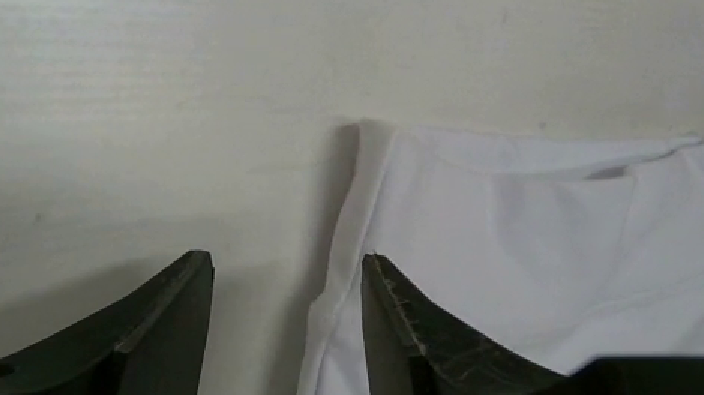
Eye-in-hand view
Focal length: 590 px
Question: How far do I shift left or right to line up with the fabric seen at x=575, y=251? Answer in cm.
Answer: 12.4 cm to the right

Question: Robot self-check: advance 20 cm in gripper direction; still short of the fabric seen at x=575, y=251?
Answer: No

